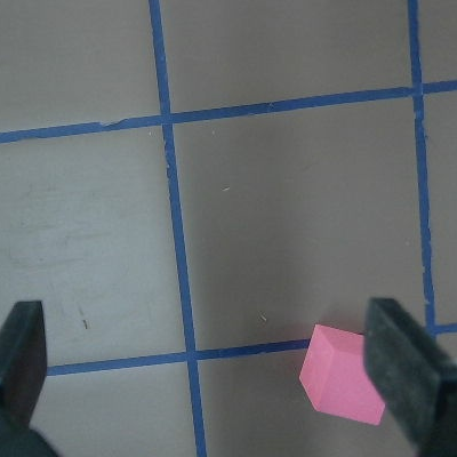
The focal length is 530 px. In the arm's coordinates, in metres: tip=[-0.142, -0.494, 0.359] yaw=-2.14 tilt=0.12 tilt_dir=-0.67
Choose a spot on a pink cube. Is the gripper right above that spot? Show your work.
Pink cube: pixel (337, 385)
Where the gripper would land: (182, 189)
Error right in the picture: about 0.134 m
Error up in the picture: about -0.168 m
Picture right, in the arm's axes = (cos(yaw), sin(yaw)) = (cos(-2.14), sin(-2.14)) = (-0.539, -0.842)
Picture up, in the arm's axes = (-sin(yaw), cos(yaw)) = (0.842, -0.539)
Move = error right * picture right + error up * picture up = 0.134 * (-0.539, -0.842) + (-0.168) * (0.842, -0.539) = (-0.214, -0.022) m
Target = tip + move = (-0.142, -0.494) + (-0.214, -0.022) = (-0.356, -0.516) m
Length of the move = sqrt((-0.214)^2 + (-0.022)^2) = 0.215 m
Lined up (within 0.02 m)? 0.215 >= 0.02, so no
